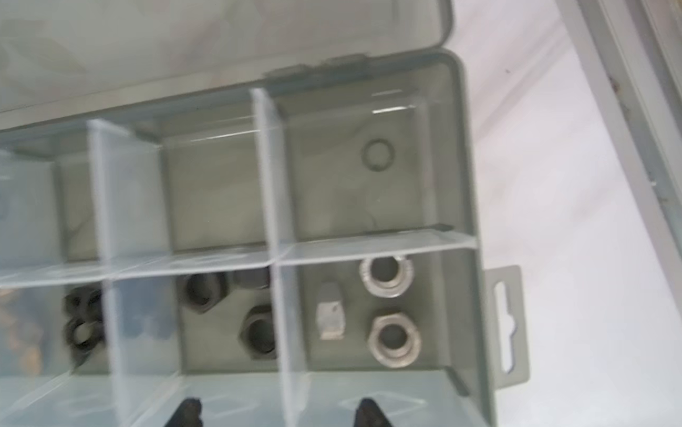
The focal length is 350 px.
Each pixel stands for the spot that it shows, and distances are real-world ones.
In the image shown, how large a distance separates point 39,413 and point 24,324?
0.146 feet

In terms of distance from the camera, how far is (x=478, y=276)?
0.139 metres

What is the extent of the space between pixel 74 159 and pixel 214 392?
0.495ft

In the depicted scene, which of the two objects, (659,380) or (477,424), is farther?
(659,380)

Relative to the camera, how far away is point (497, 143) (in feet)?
0.620

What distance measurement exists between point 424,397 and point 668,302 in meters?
0.118

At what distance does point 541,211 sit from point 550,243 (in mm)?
15

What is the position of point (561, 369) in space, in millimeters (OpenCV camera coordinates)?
(102, 70, 190)

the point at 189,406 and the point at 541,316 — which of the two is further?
the point at 541,316

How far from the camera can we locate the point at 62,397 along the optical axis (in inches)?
6.50

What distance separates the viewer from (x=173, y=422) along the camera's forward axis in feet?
0.251

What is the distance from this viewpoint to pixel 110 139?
147mm

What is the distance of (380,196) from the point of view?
7.38 inches

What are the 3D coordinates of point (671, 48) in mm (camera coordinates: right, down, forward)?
(177, -84, 233)

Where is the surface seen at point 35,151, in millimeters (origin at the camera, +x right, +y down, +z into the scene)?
(-169, -33, 170)

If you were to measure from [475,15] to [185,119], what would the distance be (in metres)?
0.148

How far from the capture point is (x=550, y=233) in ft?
0.621

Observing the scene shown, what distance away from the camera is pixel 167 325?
0.180 metres

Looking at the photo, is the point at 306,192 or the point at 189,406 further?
the point at 306,192

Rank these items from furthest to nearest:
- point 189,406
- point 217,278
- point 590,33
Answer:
1. point 590,33
2. point 217,278
3. point 189,406

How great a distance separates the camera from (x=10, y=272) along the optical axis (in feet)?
0.500

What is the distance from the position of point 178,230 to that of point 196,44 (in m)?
0.098

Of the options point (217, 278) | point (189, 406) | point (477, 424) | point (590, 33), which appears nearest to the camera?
point (189, 406)
